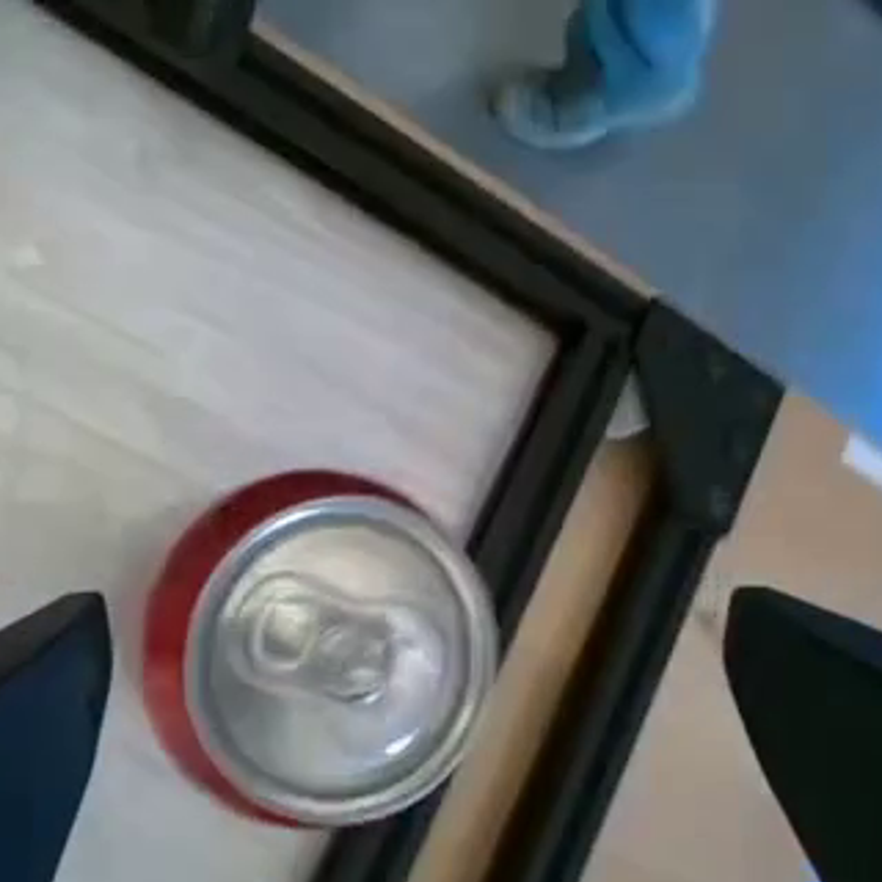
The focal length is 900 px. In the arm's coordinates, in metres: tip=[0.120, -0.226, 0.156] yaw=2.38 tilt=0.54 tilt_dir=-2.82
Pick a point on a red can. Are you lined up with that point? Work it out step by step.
Red can: pixel (321, 654)
Going straight down, the gripper lands at: (307, 628)
Error right in the picture: about 0.003 m
Error up in the picture: about -0.006 m
Picture right, in the arm's axes = (cos(yaw), sin(yaw)) = (cos(2.38), sin(2.38)) = (-0.724, 0.690)
Picture up, in the arm's axes = (-sin(yaw), cos(yaw)) = (-0.690, -0.724)
Move = error right * picture right + error up * picture up = 0.003 * (-0.724, 0.690) + (-0.006) * (-0.690, -0.724) = (0.002, 0.006) m
Goal = tip + move = (0.120, -0.226) + (0.002, 0.006) = (0.122, -0.220) m
Distance to move = sqrt(0.002^2 + 0.006^2) = 0.006 m
Lined up (within 0.02 m)? 0.006 < 0.02, so yes
